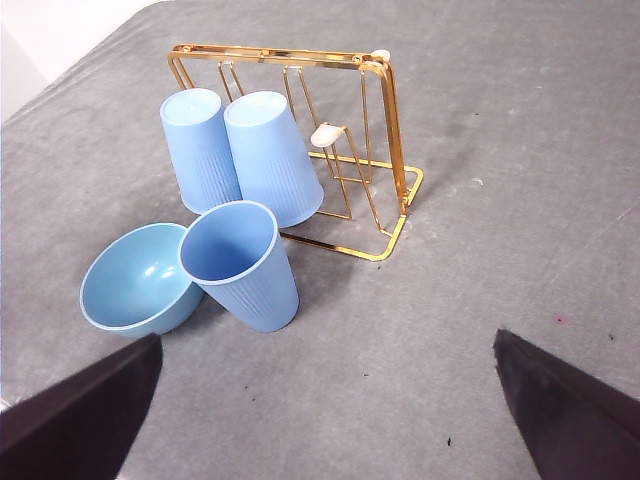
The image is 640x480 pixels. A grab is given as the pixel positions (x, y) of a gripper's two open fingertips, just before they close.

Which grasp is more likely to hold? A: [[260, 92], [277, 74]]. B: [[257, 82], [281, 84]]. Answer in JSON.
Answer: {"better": "A", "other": "too_narrow"}

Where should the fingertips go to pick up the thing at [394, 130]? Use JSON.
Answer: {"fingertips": [[266, 95], [284, 72]]}

